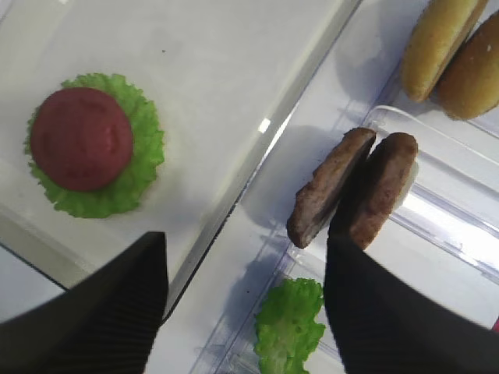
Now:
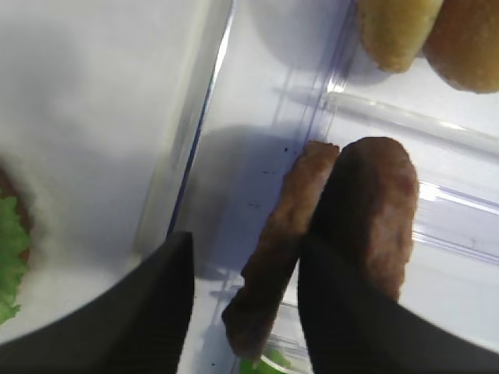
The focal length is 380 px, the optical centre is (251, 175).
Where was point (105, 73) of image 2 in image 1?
[237, 76]
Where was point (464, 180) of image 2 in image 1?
[455, 198]
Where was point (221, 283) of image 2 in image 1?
[269, 230]
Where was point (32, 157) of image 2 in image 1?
[175, 115]
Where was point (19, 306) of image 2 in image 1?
[138, 203]
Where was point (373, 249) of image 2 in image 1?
[385, 174]
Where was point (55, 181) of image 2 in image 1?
[184, 133]
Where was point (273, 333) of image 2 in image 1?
[297, 278]
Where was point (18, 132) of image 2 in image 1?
[172, 98]
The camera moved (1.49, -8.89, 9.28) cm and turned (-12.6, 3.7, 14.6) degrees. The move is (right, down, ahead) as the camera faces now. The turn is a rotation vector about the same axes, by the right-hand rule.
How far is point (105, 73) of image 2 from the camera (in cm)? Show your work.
Match in image 1: (237, 76)
Lens distortion: small
With the camera's turn undone = (237, 76) rotated by (12.6, -3.7, -14.6) degrees = (172, -9)
Parallax in y = -9 - 73 = -82 px
Pixels from centre = -9 - 175 = -184 px
Depth = (focal length * move down - pixels from centre * move ahead) / parallax = (380 * (-8.89) - (-184) * 9.28) / (-82) = (-3378.2 - (-1707.52)) / (-82) = -1670.68 / (-82) = 20.4 cm
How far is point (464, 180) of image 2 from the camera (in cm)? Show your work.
Match in image 1: (455, 198)
Lens distortion: small
With the camera's turn undone = (455, 198) rotated by (12.6, -3.7, -14.6) degrees = (418, 66)
Parallax in y = 66 - 180 = -114 px
Pixels from centre = 66 - 175 = -109 px
Depth = (focal length * move down - pixels from centre * move ahead) / parallax = (380 * (-8.89) - (-109) * 9.28) / (-114) = (-3378.2 - (-1011.52)) / (-114) = -2366.68 / (-114) = 20.8 cm
